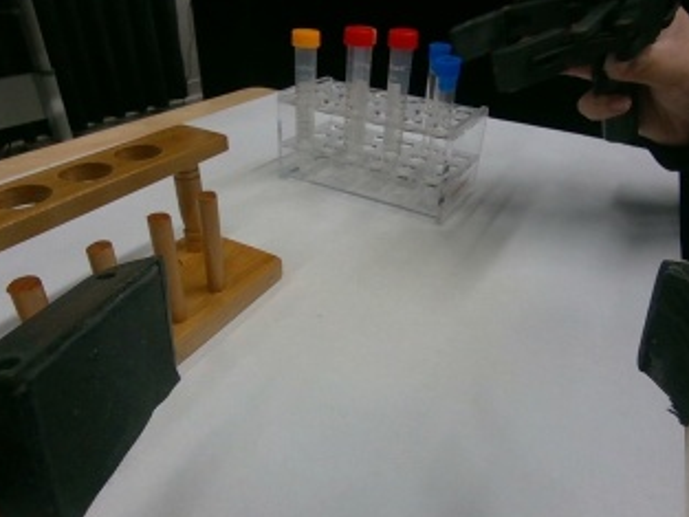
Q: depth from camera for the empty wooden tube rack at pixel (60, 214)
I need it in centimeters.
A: about 19.5 cm
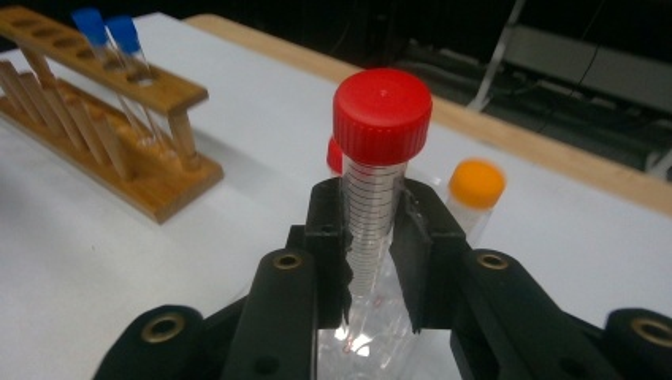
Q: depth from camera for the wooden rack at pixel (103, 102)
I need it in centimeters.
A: about 34.4 cm
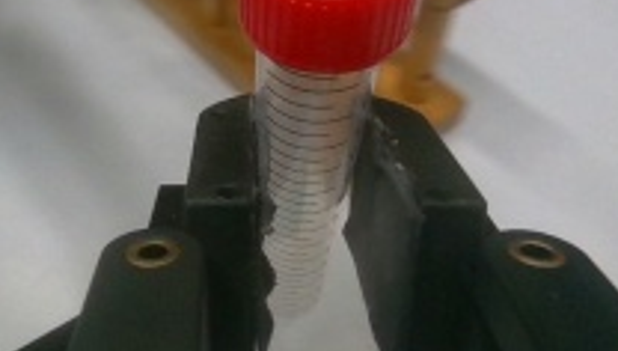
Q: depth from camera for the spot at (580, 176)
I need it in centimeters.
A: about 27.7 cm
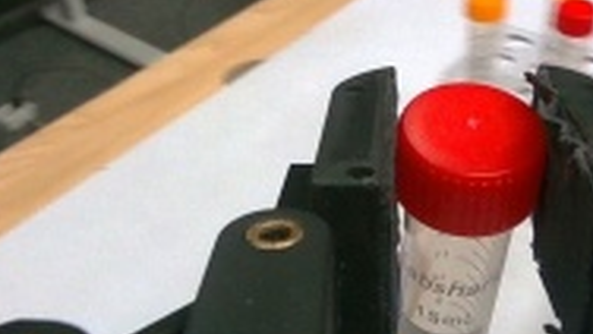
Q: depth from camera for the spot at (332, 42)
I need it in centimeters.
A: about 54.2 cm
